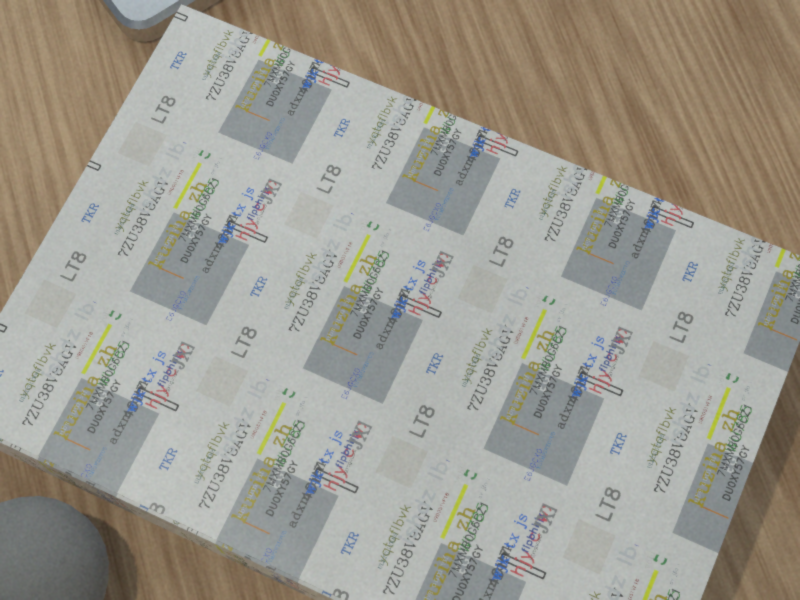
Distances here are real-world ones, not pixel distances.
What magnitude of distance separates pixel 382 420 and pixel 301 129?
0.309 ft

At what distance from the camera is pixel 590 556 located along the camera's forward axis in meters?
0.369

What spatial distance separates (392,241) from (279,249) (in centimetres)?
3.3

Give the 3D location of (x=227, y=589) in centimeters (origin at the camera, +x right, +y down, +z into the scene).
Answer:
(-5.0, 8.5, 39.6)

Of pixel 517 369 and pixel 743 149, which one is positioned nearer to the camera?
pixel 517 369

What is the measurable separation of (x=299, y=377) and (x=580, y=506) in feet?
0.284

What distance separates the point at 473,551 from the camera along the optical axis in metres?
0.369

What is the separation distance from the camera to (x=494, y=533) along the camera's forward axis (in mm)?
371

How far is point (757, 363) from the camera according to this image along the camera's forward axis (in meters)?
0.386

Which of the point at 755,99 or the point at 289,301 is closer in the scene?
the point at 289,301

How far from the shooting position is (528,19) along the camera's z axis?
457 mm

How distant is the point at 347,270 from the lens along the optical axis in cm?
39.7

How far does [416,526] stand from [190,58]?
16.1 centimetres

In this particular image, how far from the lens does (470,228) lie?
1.314ft

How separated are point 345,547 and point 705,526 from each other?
0.099 metres

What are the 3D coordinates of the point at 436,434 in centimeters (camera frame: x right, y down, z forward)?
(1.0, 3.8, 38.0)

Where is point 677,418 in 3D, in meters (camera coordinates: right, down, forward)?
(0.078, 0.033, 0.381)

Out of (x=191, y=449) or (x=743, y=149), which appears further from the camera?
(x=743, y=149)

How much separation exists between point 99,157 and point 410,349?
4.41 inches

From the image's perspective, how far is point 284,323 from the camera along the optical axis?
1.285 ft

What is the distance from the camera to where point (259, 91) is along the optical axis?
417mm
